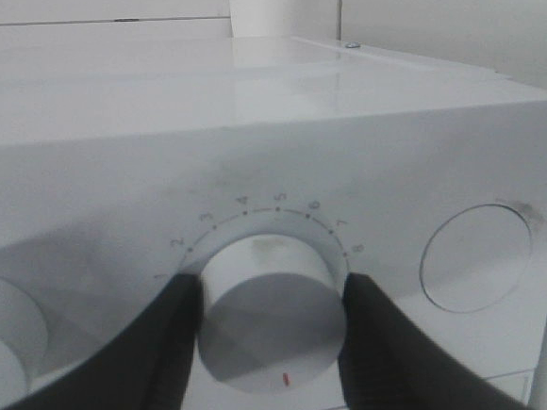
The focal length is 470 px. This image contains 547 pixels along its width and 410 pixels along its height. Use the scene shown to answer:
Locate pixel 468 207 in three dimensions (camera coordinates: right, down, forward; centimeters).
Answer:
(5.1, 0.1, 12.4)

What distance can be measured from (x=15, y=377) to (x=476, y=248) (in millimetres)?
116

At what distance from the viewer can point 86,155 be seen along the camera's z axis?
0.101 metres

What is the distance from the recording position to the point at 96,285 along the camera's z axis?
4.47 inches

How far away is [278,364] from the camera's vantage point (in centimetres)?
11.0

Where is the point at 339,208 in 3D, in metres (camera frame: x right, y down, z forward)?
(0.016, 0.001, 0.116)

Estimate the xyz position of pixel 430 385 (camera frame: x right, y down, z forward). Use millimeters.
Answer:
(25, 28, 76)

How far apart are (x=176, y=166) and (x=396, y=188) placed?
0.054m

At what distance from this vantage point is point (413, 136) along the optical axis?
0.114 m

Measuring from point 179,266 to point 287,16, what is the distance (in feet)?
1.441

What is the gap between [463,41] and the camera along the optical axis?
8.16 inches

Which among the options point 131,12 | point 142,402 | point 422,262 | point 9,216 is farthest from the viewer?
point 131,12

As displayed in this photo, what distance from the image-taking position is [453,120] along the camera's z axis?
0.115 metres

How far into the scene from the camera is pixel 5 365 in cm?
10.1

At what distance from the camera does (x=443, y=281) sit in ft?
0.432

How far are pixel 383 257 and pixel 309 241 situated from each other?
0.069 ft

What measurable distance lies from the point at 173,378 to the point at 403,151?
2.86 inches

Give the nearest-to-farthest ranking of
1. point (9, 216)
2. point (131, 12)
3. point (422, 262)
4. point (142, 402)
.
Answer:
point (142, 402), point (9, 216), point (422, 262), point (131, 12)

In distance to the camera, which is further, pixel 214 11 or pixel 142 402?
pixel 214 11

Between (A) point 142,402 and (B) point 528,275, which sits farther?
(B) point 528,275

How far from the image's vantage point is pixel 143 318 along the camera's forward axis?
9.3cm

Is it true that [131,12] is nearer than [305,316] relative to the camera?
No
